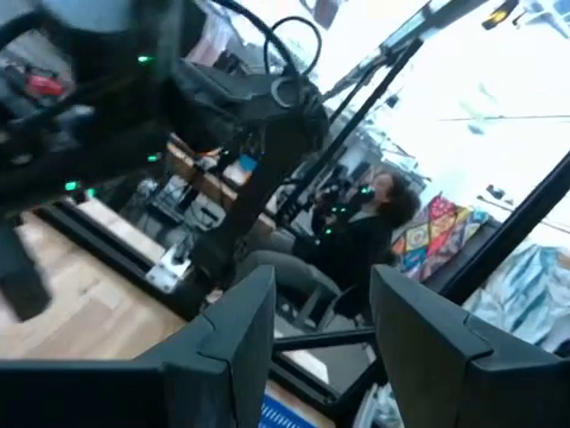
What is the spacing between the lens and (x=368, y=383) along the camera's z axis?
0.701 metres

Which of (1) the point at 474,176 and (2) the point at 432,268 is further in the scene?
(1) the point at 474,176

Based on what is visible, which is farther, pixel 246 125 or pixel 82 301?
pixel 82 301

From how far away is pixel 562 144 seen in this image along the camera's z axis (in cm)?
358.6

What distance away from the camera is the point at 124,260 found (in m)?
0.679

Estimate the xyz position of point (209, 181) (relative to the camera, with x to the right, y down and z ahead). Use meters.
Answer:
(-0.335, -0.144, 1.718)

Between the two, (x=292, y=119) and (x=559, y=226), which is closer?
(x=292, y=119)

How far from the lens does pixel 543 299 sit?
8.151ft

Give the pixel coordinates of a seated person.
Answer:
(367, 226)

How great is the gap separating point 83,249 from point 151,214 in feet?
7.134

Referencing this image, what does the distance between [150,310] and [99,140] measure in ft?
1.448

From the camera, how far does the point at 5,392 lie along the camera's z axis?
0.117ft

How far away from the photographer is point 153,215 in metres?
2.756

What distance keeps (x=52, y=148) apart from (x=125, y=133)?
46 millimetres

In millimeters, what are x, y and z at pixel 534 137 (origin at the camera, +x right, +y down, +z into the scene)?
(2613, -800, 3946)

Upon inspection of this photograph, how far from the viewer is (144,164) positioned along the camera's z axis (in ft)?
0.943

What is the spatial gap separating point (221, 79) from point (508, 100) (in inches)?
178.33

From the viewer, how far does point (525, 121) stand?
4.075 meters
